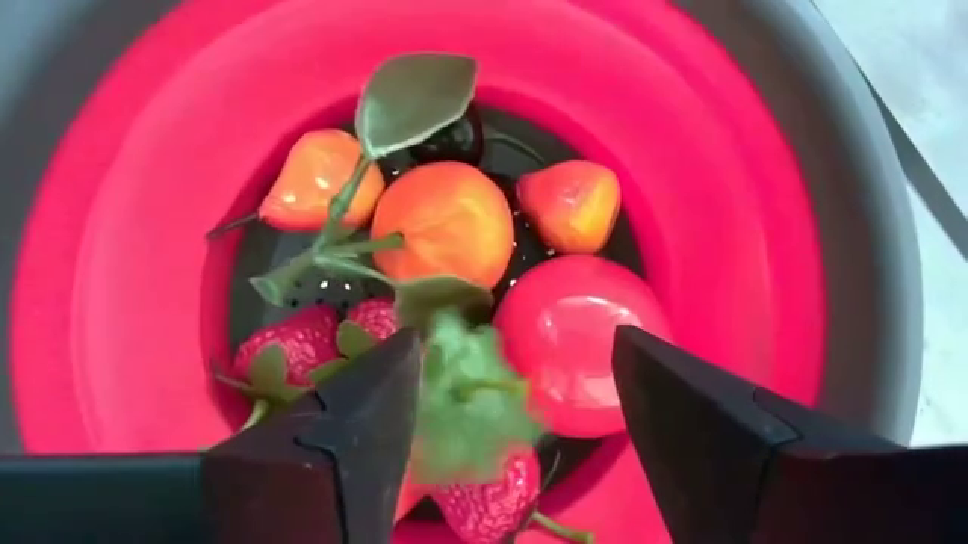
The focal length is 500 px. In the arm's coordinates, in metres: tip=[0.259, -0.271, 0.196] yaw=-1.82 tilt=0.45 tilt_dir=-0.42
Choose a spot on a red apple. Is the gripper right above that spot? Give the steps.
Red apple: at (567, 336)
Spot straight below the gripper: (509, 344)
Gap right in the picture ~ 0.016 m
Gap up in the picture ~ 0.003 m
Picture right, in the arm's axes = (cos(yaw), sin(yaw)) = (cos(-1.82), sin(-1.82)) = (-0.247, -0.969)
Picture up, in the arm's axes = (-sin(yaw), cos(yaw)) = (0.969, -0.247)
Move = gap right * picture right + gap up * picture up = 0.016 * (-0.247, -0.969) + 0.003 * (0.969, -0.247) = (-0.001, -0.016) m
Goal = tip + move = (0.259, -0.271) + (-0.001, -0.016) = (0.258, -0.287) m
Length of the move = sqrt((-0.001)**2 + (-0.016)**2) = 0.016 m
Lined up (within 0.02 m)? 0.016 < 0.02, so yes
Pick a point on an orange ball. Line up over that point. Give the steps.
Orange ball: at (448, 222)
Spot straight below the gripper: (509, 344)
Gap right in the picture ~ -0.018 m
Gap up in the picture ~ 0.033 m
Picture right, in the arm's axes = (cos(yaw), sin(yaw)) = (cos(-1.82), sin(-1.82)) = (-0.247, -0.969)
Picture up, in the arm's axes = (-sin(yaw), cos(yaw)) = (0.969, -0.247)
Move = gap right * picture right + gap up * picture up = -0.018 * (-0.247, -0.969) + 0.033 * (0.969, -0.247) = (0.036, 0.009) m
Goal = tip + move = (0.259, -0.271) + (0.036, 0.009) = (0.295, -0.262) m
Length of the move = sqrt(0.036**2 + 0.009**2) = 0.037 m
Already lined up (within 0.02 m)? 0.037 >= 0.02, so no
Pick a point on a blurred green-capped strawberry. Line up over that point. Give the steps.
Blurred green-capped strawberry: at (483, 452)
Spot straight below the gripper: (509, 344)
Gap right in the picture ~ -0.007 m
Gap up in the picture ~ -0.028 m
Picture right, in the arm's axes = (cos(yaw), sin(yaw)) = (cos(-1.82), sin(-1.82)) = (-0.247, -0.969)
Picture up, in the arm's axes = (-sin(yaw), cos(yaw)) = (0.969, -0.247)
Move = gap right * picture right + gap up * picture up = -0.007 * (-0.247, -0.969) + (-0.028) * (0.969, -0.247) = (-0.025, 0.014) m
Goal = tip + move = (0.259, -0.271) + (-0.025, 0.014) = (0.234, -0.257) m
Length of the move = sqrt((-0.025)**2 + 0.014**2) = 0.029 m
Already lined up (within 0.02 m)? 0.029 >= 0.02, so no
